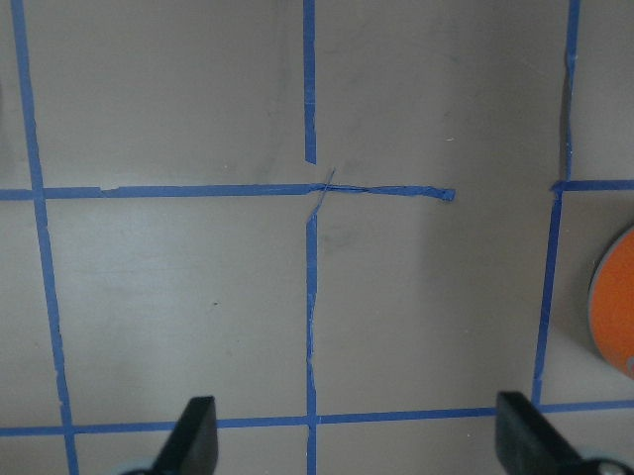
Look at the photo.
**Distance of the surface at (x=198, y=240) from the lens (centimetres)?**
About 42.4 cm

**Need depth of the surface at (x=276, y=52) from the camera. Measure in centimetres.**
About 39.7 cm

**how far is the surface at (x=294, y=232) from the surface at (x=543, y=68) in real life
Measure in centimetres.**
About 26.9 cm

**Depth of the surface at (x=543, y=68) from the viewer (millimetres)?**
About 413 mm

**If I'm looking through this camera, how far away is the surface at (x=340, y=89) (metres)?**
About 0.406 m

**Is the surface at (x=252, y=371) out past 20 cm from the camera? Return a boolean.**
True

